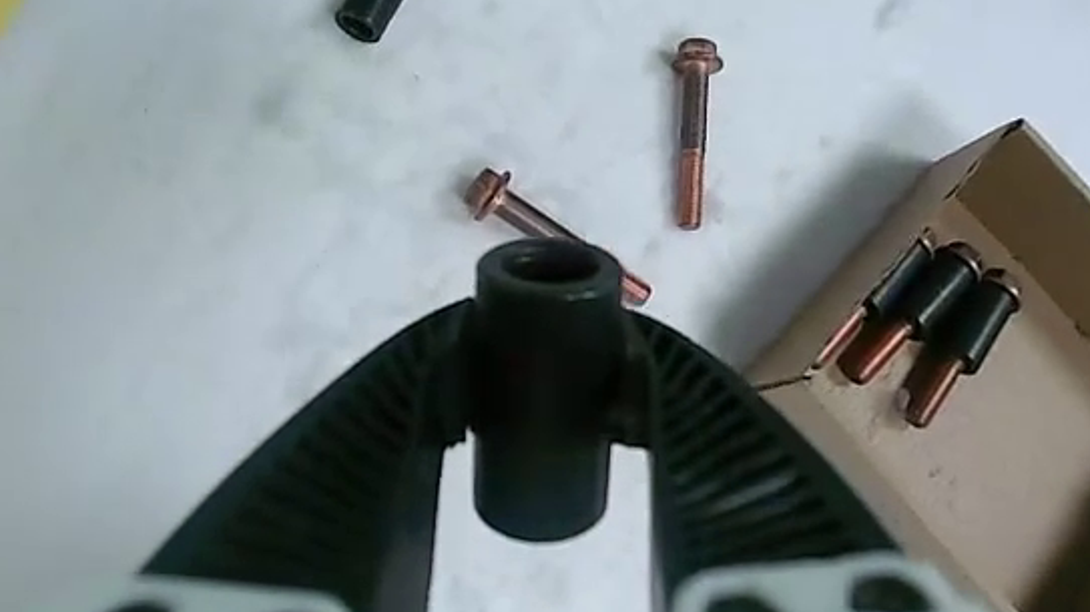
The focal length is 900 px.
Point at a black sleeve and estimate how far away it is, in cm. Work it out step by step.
Location: (547, 380)
Edge pixels: (548, 240), (565, 538)
Size in pixels = √((565 - 548)² + (538 - 240)²) = 298 px
Physical size ≈ 4.1 cm
Depth = focal length × physical size / size in pixels = 900 × 4.1 / 298 = 12.4 cm
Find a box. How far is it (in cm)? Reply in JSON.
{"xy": [1052, 312], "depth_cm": 37.0}
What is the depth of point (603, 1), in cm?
35.8
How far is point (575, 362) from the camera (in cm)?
11.3
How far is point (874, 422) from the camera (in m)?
0.33
